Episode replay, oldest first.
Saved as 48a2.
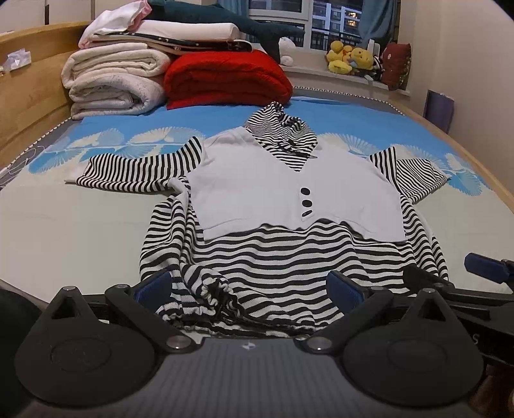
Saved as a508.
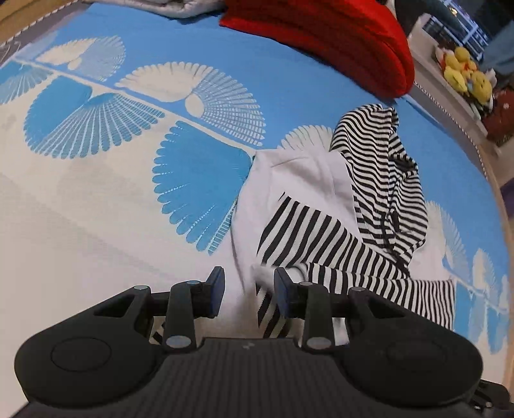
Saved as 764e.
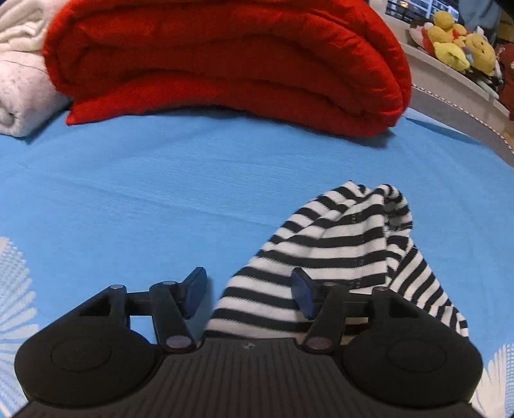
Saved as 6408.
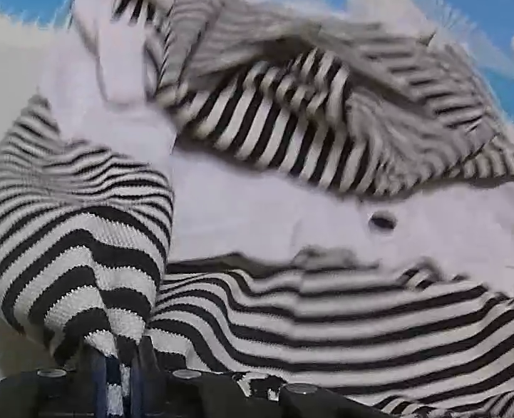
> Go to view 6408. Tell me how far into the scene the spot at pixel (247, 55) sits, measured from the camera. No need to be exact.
39 centimetres from the camera.
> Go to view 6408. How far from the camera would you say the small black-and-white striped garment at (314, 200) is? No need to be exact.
It's 37 centimetres away.
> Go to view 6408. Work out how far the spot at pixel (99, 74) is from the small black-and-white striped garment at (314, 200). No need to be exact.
Roughly 19 centimetres in a straight line.
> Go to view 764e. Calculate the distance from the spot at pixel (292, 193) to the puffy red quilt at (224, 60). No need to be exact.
Roughly 18 centimetres in a straight line.
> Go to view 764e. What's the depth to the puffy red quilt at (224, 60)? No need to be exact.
24 centimetres, roughly.
